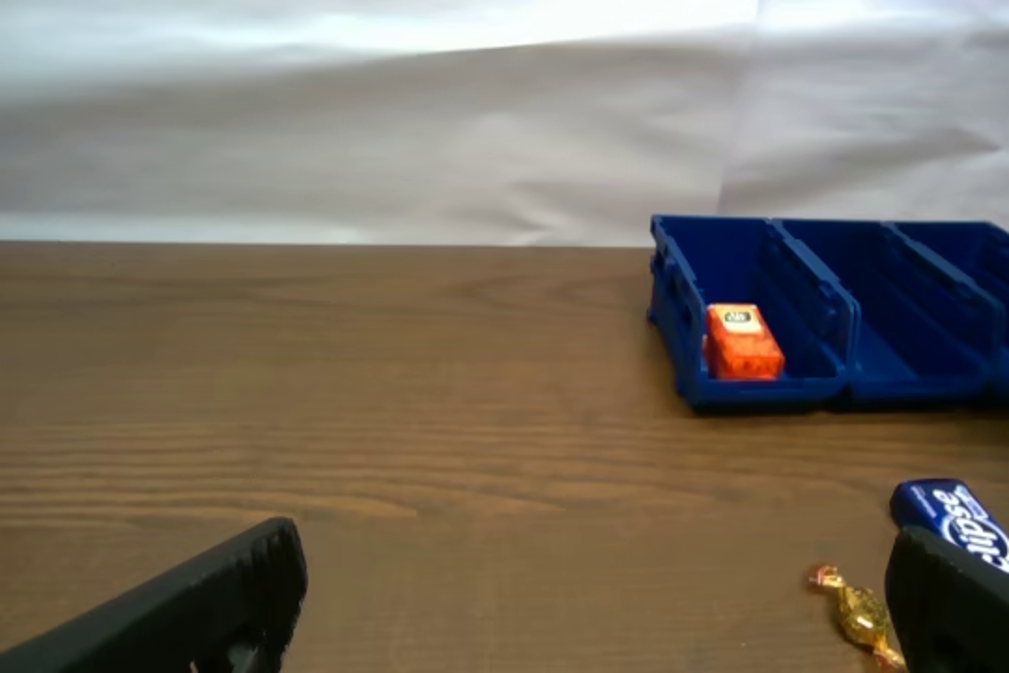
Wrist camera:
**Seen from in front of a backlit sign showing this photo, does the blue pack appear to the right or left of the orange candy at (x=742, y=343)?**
right

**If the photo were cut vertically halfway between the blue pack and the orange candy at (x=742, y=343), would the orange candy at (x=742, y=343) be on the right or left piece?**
left

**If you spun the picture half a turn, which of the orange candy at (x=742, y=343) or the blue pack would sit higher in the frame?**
the blue pack

